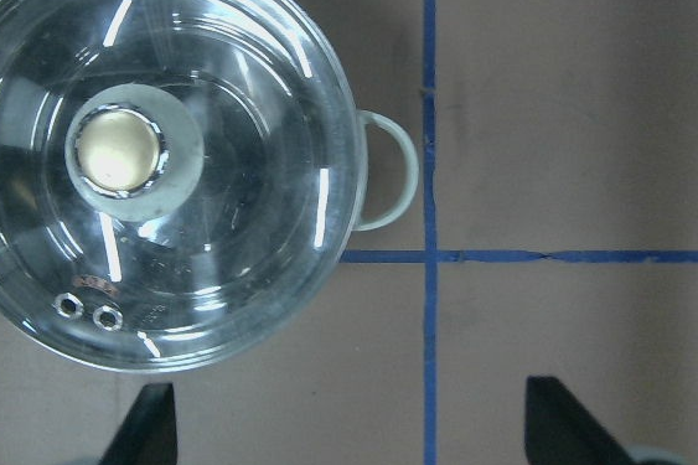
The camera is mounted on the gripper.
Need depth of the lid from the camera. -> about 26.9 cm
how far should the hand go to the side and up or down to be in front of the lid -> left by 8.4 cm, then up by 5.9 cm
